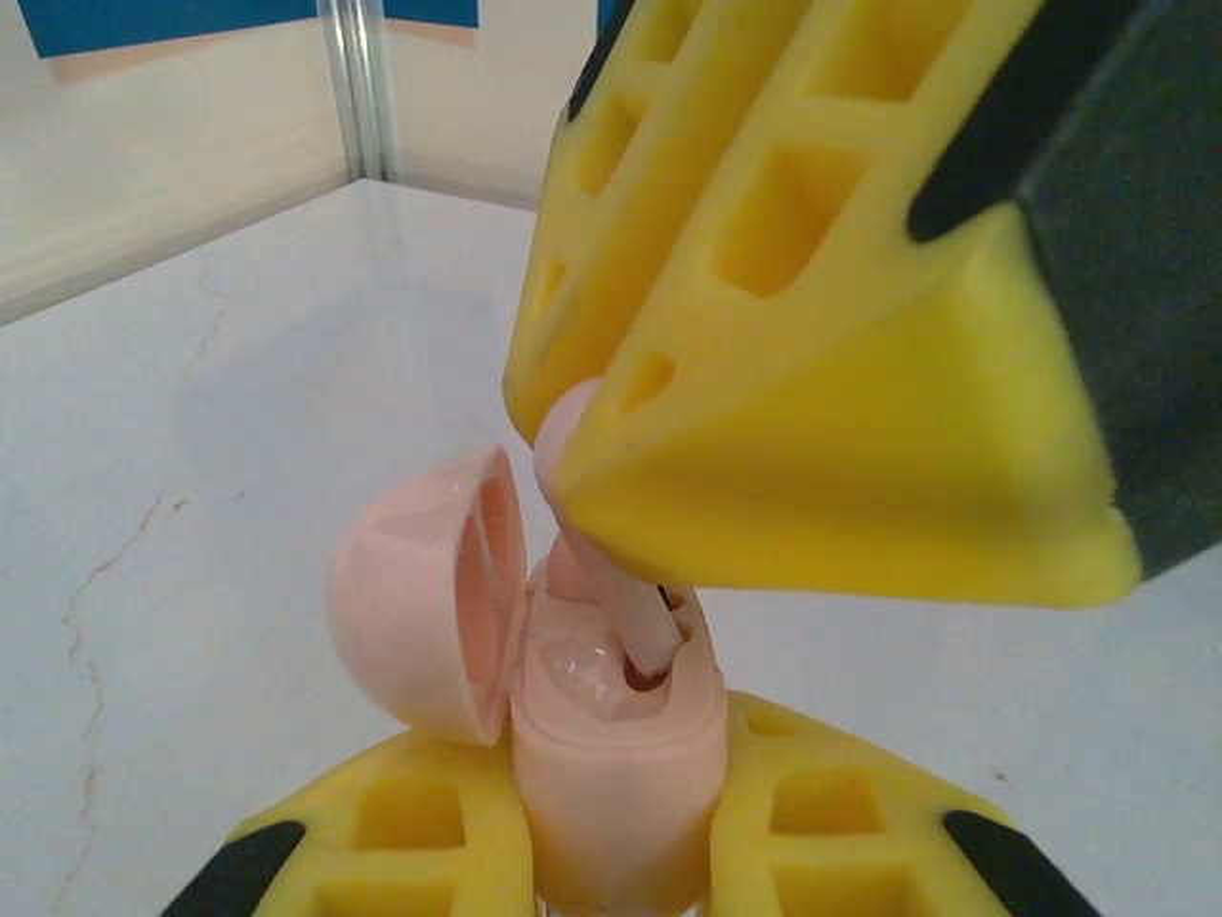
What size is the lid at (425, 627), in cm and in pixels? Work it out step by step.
Real size: about 2.4 cm
Edges: (425, 474), (425, 728)
Apparent size = 728 - 474 = 254 px
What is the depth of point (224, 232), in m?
0.613
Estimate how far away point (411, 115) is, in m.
0.704
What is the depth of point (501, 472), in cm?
8.6
